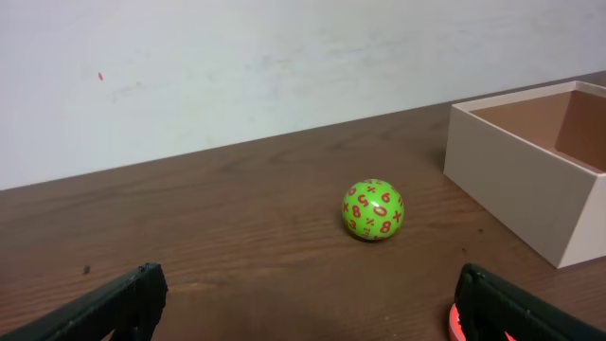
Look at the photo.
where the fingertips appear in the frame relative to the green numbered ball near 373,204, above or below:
Below.
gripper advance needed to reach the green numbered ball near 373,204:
0.192 metres.
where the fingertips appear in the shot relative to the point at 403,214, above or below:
Below.
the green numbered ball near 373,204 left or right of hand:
Right.
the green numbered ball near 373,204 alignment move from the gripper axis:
0.069 metres to the right, 0.094 metres down.
